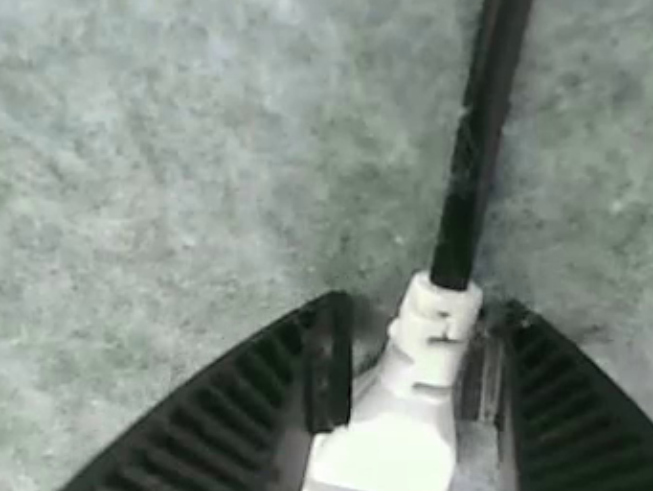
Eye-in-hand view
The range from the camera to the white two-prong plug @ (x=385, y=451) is 12.0 cm.
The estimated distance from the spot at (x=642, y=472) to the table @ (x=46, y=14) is 8.4 cm.
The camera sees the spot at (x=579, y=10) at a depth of 9.5 cm.
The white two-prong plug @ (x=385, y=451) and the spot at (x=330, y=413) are 1.3 cm apart.
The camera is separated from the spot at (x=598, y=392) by 10.1 cm.
